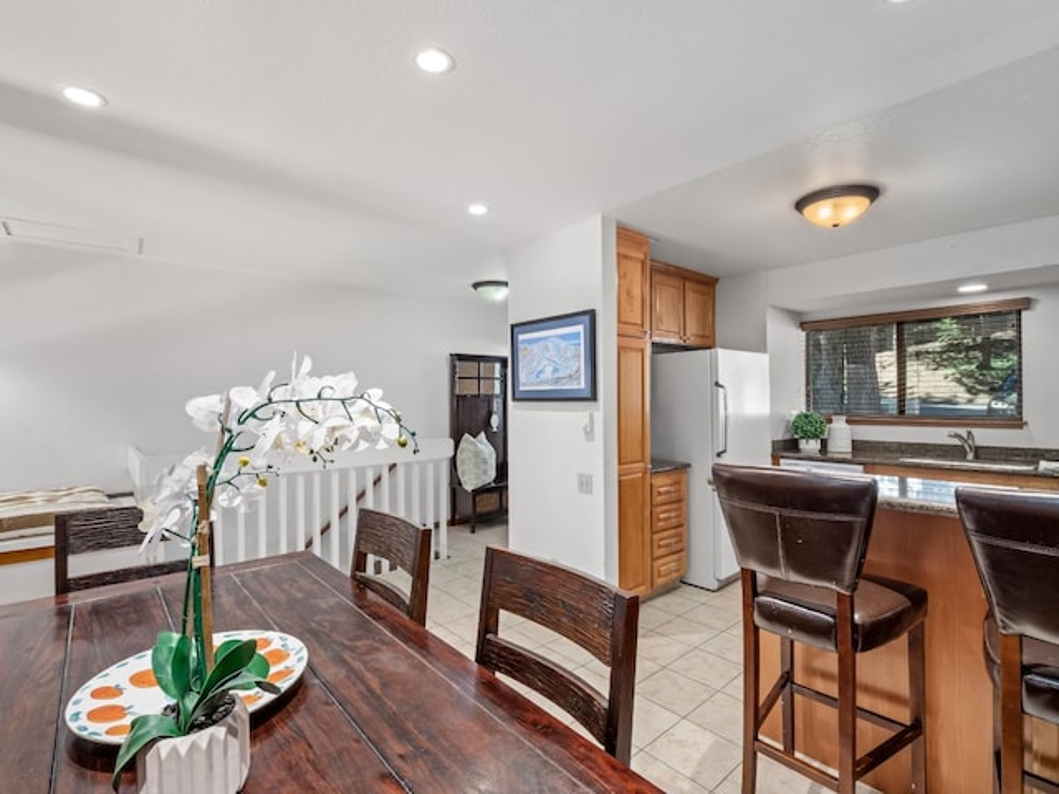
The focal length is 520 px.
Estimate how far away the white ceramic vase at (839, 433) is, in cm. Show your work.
Edge pixels: (839, 415), (839, 456)
Real size: about 34.4 cm
Size in pixels = 456 - 415 = 41 px
Depth = focal length * real size / size in pixels = 520 * 34.4 / 41 = 436.3 cm
